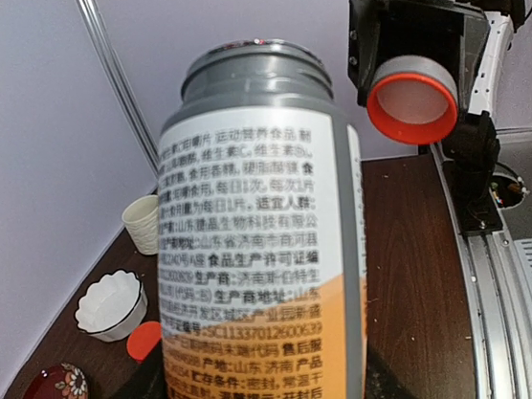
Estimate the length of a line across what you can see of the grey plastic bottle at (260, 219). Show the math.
True size ≈ 4.2 cm
Edges: (160, 219), (363, 219)
Size in the image = 363 − 160 = 203 px
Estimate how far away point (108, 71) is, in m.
0.776
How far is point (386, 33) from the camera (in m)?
0.194
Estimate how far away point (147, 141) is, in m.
0.884
